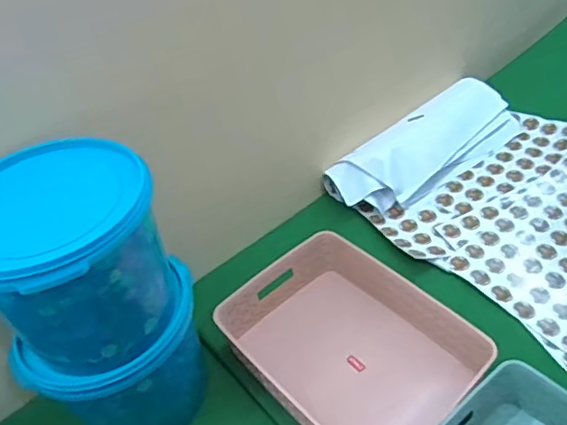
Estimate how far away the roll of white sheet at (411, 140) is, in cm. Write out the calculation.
Edge pixels: (342, 202), (502, 97)
True size ≈ 35.3 cm
Apparent size = sqrt((502 - 342)^2 + (202 - 97)^2) = 191 px
Focal length ≈ 580 px
Distance = focal length * true size / apparent size = 580 * 35.3 / 191 = 107.2 cm
